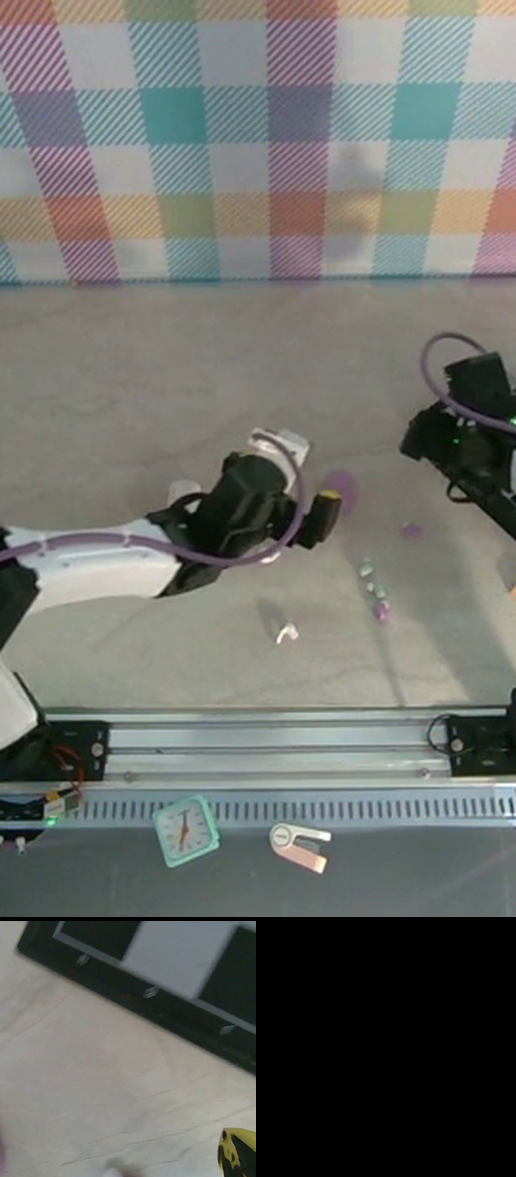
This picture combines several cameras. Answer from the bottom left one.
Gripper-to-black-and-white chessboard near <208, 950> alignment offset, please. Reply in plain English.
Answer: Lining up the fingers on the black-and-white chessboard near <208, 950> means moving them 5.3 centimetres right and 4.6 centimetres up.
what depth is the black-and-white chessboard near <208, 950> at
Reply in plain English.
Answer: The camera sees the black-and-white chessboard near <208, 950> at a depth of 13.9 centimetres.
